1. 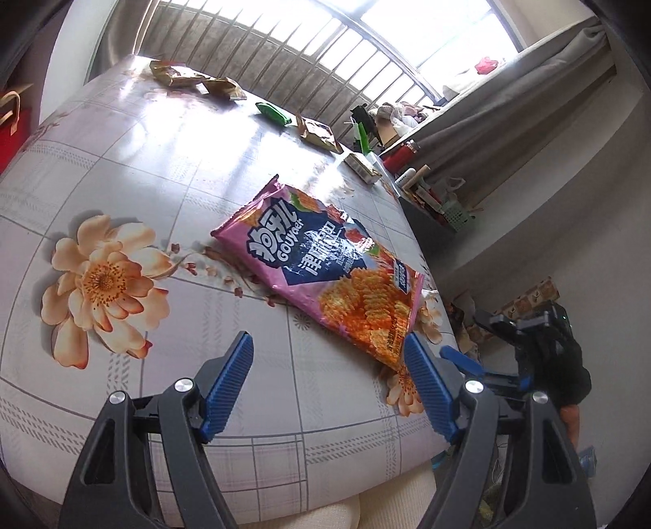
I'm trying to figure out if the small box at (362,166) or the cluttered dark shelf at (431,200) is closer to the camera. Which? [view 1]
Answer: small box
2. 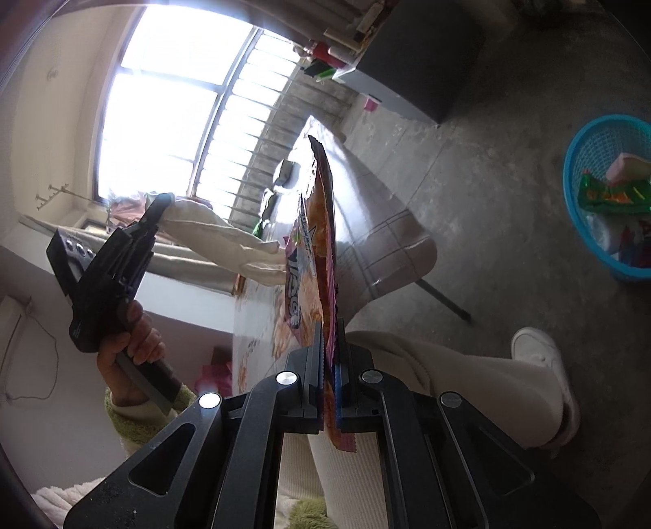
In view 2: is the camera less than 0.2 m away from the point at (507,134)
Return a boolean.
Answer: False
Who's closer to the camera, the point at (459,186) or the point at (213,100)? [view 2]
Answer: point at (459,186)
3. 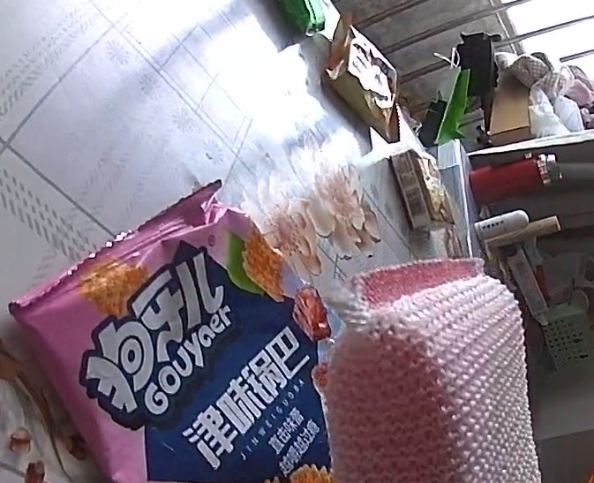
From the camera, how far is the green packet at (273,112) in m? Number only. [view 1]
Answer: 0.379
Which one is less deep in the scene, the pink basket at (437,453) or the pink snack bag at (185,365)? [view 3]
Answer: pink basket
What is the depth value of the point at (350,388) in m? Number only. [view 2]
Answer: 0.077
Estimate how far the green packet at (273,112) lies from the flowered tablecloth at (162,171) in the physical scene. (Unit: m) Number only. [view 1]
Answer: 0.286
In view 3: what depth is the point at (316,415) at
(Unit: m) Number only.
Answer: 0.229
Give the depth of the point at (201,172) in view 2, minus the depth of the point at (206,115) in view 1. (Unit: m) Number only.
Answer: 1.729
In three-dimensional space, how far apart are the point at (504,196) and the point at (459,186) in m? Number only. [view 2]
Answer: 0.172
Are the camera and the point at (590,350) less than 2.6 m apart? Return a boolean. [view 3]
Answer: True
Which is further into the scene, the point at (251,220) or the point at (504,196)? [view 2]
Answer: point at (251,220)
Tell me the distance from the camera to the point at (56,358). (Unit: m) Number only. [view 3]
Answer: 0.157
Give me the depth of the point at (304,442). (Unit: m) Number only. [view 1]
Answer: 0.136
